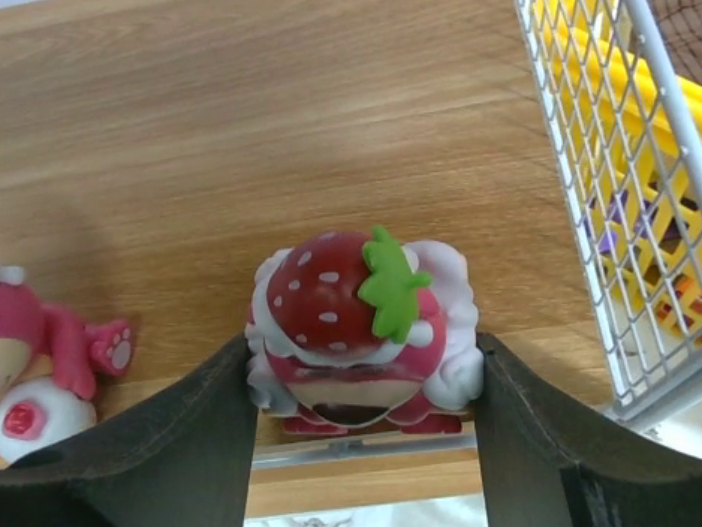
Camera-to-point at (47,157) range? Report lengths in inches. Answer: 8 inches
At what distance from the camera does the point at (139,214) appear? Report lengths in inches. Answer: 8 inches
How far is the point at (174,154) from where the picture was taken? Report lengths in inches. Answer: 8 inches
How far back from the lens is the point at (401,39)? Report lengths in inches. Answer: 8 inches
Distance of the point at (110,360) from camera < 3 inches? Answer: no
